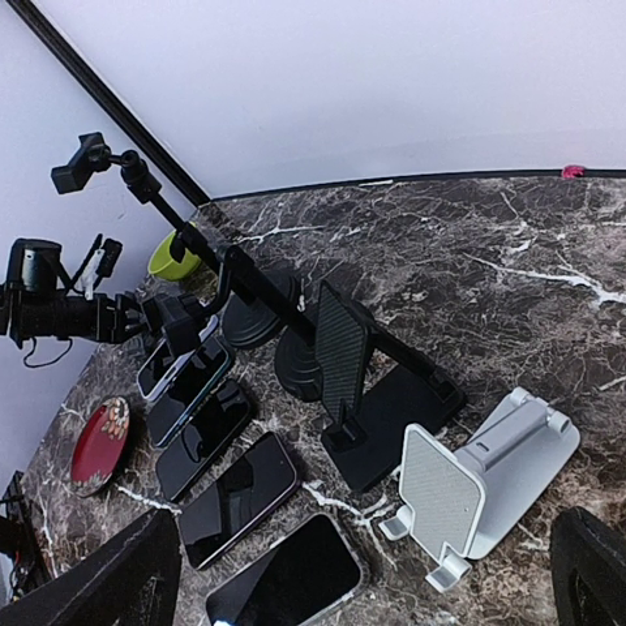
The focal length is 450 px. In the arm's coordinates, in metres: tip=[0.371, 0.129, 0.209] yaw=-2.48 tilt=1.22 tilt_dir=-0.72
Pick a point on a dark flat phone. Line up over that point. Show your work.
Dark flat phone: pixel (240, 500)
Going straight down, the gripper lands at: (519, 591)
Gap right in the picture ≈ -0.232 m
Gap up in the picture ≈ 0.099 m
Picture right, in the arm's axes = (cos(yaw), sin(yaw)) = (cos(-2.48), sin(-2.48)) = (-0.789, -0.614)
Picture up, in the arm's axes = (-sin(yaw), cos(yaw)) = (0.614, -0.789)
Move = gap right * picture right + gap up * picture up = -0.232 * (-0.789, -0.614) + 0.099 * (0.614, -0.789) = (0.244, 0.064) m
New position = tip + move = (0.371, 0.129) + (0.244, 0.064) = (0.615, 0.193) m
Distance to move = sqrt(0.244^2 + 0.064^2) = 0.252 m
Lined up before the move (within 0.02 m)? 0.252 >= 0.02, so no
